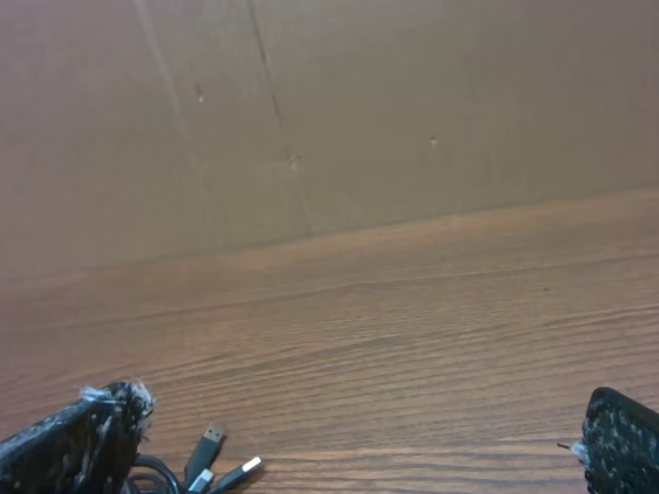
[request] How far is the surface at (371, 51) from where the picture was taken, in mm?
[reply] Estimated at 538 mm.
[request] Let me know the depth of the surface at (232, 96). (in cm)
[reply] 59.3 cm, roughly.
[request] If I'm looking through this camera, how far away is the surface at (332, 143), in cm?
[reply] I'd estimate 59.7 cm.
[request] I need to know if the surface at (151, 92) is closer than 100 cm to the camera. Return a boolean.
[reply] True
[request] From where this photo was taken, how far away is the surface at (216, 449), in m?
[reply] The surface at (216, 449) sits about 0.337 m away.
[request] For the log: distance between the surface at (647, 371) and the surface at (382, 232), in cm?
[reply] About 36.9 cm apart.
